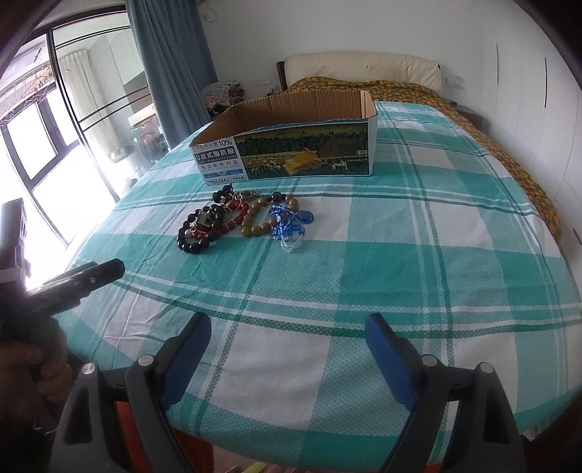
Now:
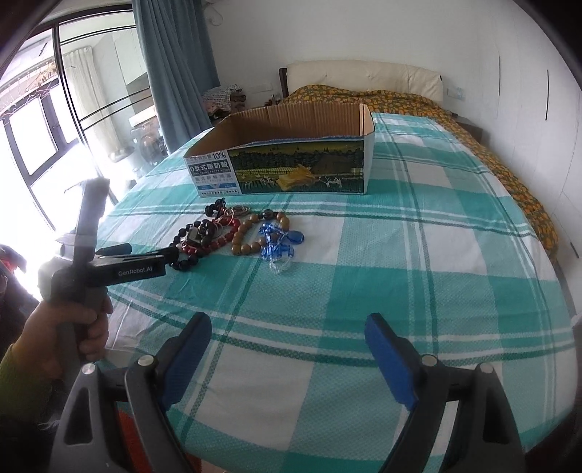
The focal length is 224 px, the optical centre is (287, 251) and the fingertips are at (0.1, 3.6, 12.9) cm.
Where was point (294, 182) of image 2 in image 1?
[300, 165]
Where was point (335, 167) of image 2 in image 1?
[341, 150]
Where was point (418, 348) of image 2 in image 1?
[433, 320]
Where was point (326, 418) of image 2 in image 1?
[346, 393]
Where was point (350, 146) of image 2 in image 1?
[354, 129]
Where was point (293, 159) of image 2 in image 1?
[298, 143]
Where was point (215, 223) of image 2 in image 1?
[224, 208]
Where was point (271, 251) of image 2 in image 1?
[282, 230]
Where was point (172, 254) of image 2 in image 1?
[182, 239]
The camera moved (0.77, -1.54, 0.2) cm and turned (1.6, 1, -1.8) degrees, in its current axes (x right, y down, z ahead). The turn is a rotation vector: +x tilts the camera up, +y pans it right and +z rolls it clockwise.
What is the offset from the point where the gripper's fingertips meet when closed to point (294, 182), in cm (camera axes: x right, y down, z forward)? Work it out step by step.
In image 1: (300, 165)
Lens distortion: small
Corrected for the turn = (300, 165) rotated by (-1.6, -1, 1.8) degrees = (299, 173)
Shift in y = 173 - 182 = -9 px, too small to triangulate
Depth ≈ 30.5 cm
Right of the camera ≈ 1.0 cm
Down from the camera ≈ -9.8 cm
Offset = (right, down, depth) - fingertips = (1.0, -9.8, 30.5) - (0.1, 3.6, 12.9) = (0.9, -13.4, 17.6) cm
Between the fingers? no
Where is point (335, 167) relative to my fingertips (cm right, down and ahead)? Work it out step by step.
In image 1: (341, 150)
Lens distortion: small
Corrected for the turn = (341, 150) rotated by (-1.6, -1, 1.8) degrees = (339, 159)
Shift in y = 159 - 167 = -8 px, too small to triangulate
Depth ≈ 27.3 cm
Right of the camera ≈ 6.4 cm
Down from the camera ≈ -11.0 cm
Offset = (right, down, depth) - fingertips = (6.4, -11.0, 27.3) - (0.1, 3.6, 12.9) = (6.3, -14.6, 14.4) cm
Between the fingers? no
